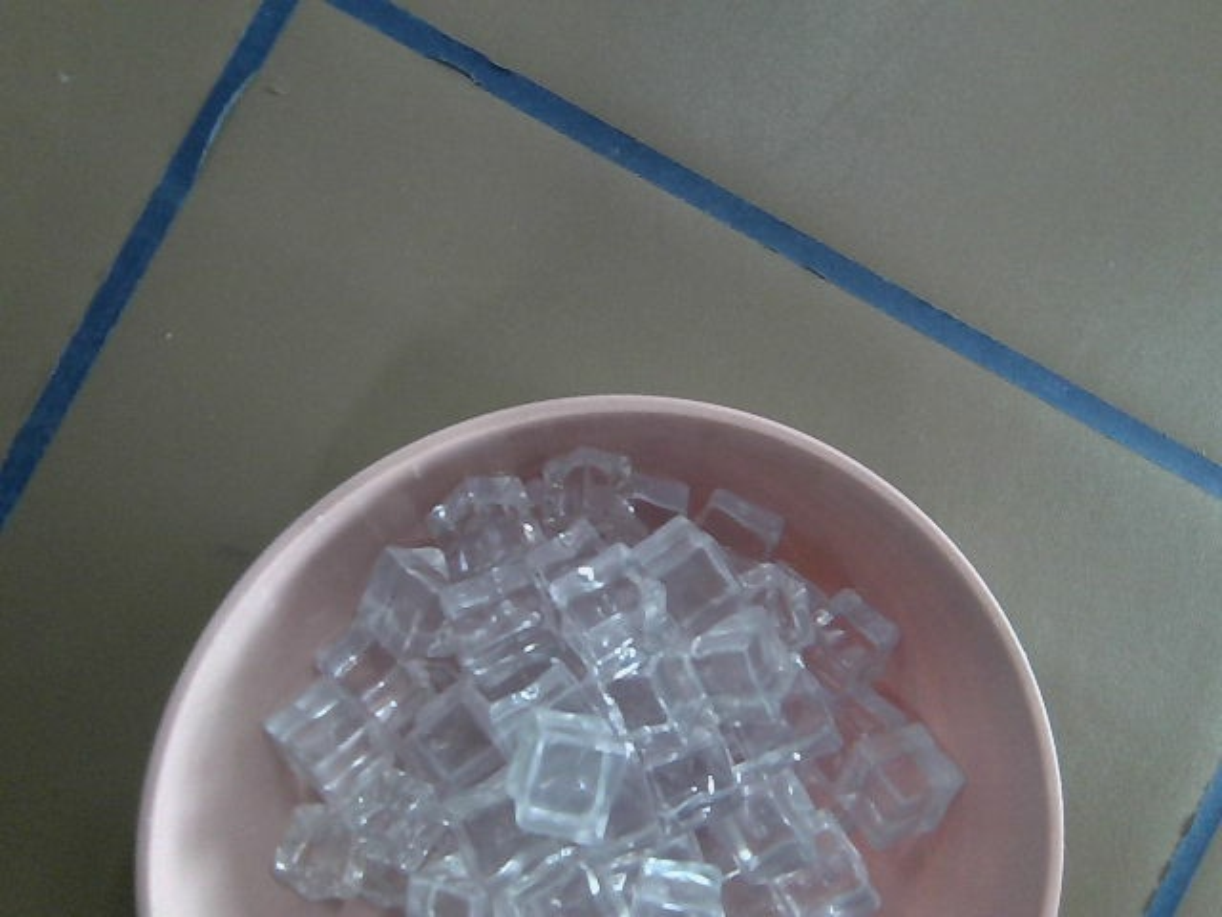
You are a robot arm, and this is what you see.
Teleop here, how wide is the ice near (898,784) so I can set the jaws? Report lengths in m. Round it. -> About 0.03 m across.
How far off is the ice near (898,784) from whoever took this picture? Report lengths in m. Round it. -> About 0.23 m from the camera.
